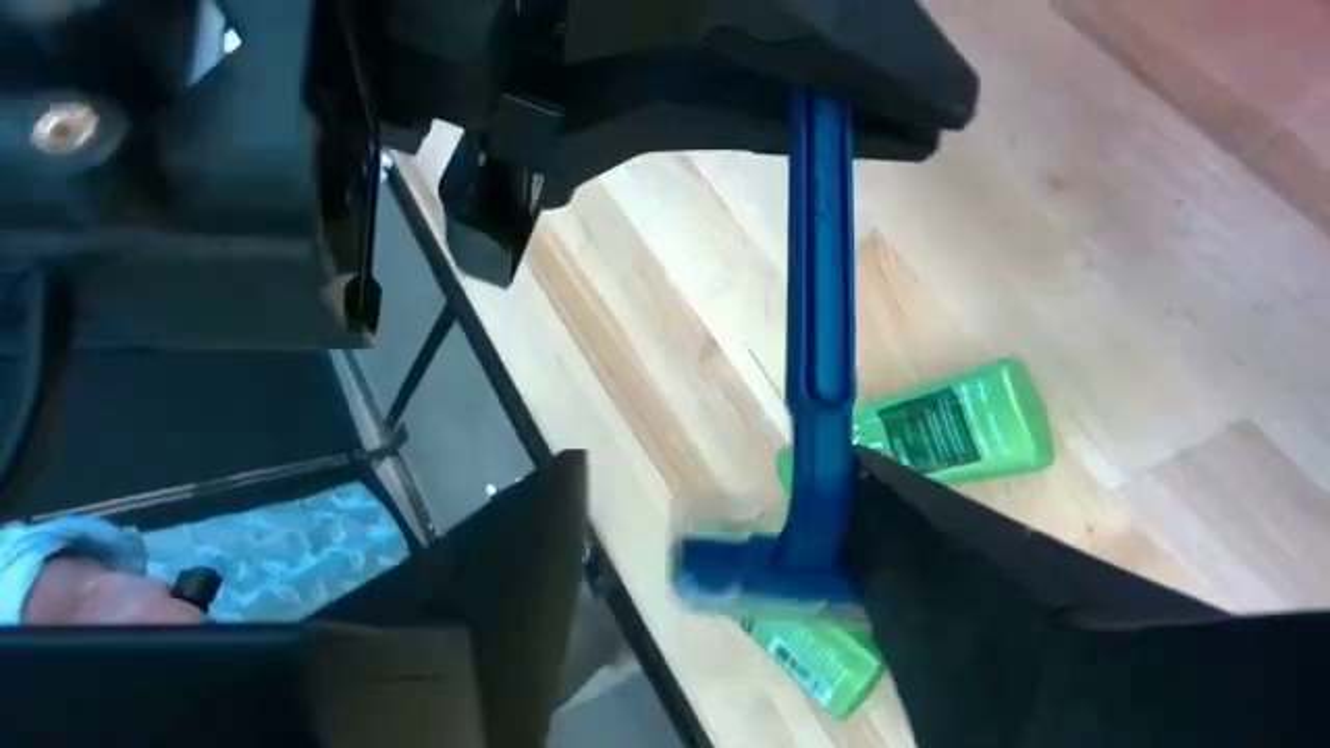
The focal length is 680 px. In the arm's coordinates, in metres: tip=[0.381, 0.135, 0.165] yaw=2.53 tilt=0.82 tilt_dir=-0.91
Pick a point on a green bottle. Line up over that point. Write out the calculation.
Green bottle: at (963, 426)
Spot straight below the gripper: (1052, 377)
Gap right in the picture ≈ -0.019 m
Gap up in the picture ≈ -0.015 m
Picture right, in the arm's axes = (cos(yaw), sin(yaw)) = (cos(2.53), sin(2.53)) = (-0.819, 0.574)
Picture up, in the arm's axes = (-sin(yaw), cos(yaw)) = (-0.574, -0.819)
Move = gap right · picture right + gap up · picture up = -0.019 · (-0.819, 0.574) + (-0.015) · (-0.574, -0.819) = (0.024, 0.001) m
New position = tip + move = (0.381, 0.135) + (0.024, 0.001) = (0.405, 0.136) m
Distance to move = √(0.024² + 0.001²) = 0.024 m
Lined up before moving (within 0.02 m)? 0.024 ≥ 0.02, so no
